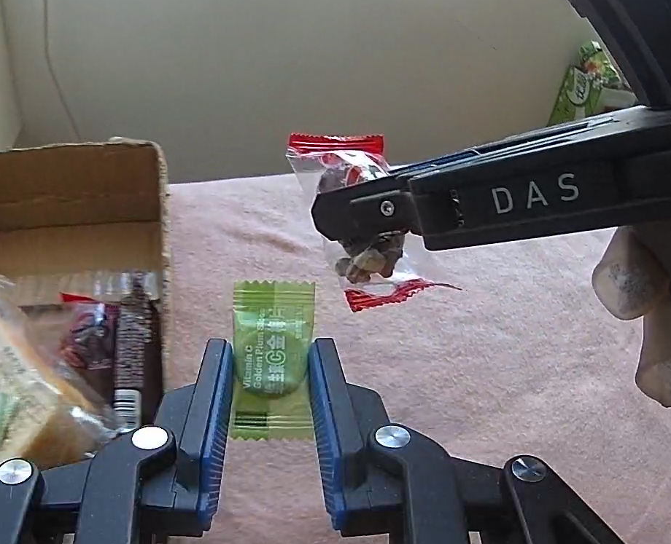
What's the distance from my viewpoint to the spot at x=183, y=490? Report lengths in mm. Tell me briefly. About 70 mm from the camera.
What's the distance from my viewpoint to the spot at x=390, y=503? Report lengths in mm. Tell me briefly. About 71 mm from the camera.
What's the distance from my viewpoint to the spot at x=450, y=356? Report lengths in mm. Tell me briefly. About 256 mm from the camera.
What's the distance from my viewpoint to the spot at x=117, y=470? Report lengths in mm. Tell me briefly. About 67 mm from the camera.
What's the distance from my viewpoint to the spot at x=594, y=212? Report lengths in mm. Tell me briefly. About 83 mm from the camera.
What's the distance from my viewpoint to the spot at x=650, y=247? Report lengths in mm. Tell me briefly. About 113 mm from the camera.
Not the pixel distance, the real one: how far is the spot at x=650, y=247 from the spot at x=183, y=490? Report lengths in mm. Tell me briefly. About 138 mm apart.
